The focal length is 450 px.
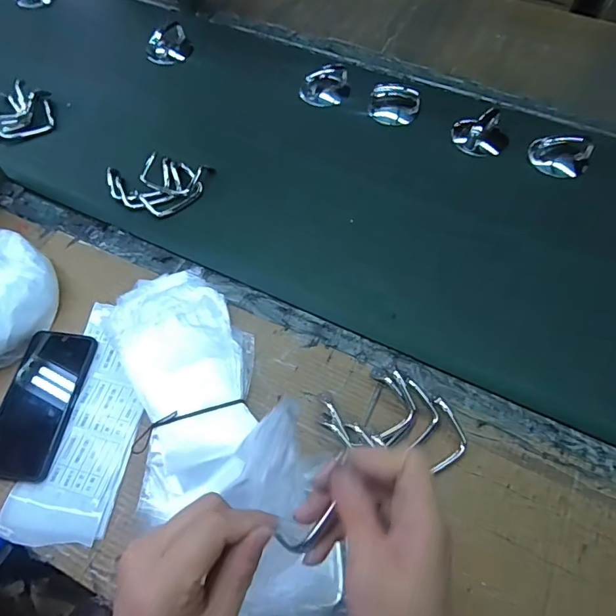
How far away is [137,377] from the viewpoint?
483mm

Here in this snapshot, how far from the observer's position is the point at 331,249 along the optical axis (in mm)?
730

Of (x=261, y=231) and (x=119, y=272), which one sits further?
(x=261, y=231)

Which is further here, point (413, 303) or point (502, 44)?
point (502, 44)

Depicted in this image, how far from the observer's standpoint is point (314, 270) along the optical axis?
2.395 ft

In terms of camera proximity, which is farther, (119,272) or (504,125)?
(504,125)

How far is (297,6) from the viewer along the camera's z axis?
90.0 cm

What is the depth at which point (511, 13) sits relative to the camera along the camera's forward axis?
34.50 inches

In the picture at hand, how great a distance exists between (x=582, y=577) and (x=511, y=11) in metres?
0.969

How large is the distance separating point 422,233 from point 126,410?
49.4 centimetres

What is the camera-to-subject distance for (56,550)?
0.433 meters

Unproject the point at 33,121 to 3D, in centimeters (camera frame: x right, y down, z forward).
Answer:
(-45.4, -30.8, 73.7)

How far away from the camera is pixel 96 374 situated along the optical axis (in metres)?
0.522

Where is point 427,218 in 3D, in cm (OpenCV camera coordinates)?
(18.9, -14.2, 70.5)

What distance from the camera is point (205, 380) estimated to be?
48.4cm

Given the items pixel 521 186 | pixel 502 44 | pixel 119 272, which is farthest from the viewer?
pixel 502 44

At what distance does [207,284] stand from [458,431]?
34.4 centimetres

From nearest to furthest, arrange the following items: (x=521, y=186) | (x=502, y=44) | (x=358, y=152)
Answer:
(x=521, y=186) → (x=358, y=152) → (x=502, y=44)

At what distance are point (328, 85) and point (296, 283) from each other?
13.99 inches

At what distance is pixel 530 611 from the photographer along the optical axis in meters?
0.403

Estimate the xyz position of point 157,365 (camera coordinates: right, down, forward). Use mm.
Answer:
(-164, 63, 487)

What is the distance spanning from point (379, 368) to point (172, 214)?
37.4 centimetres

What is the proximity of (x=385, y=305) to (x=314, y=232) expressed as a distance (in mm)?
164
